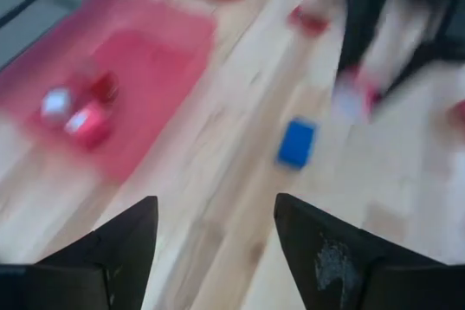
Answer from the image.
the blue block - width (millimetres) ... 36
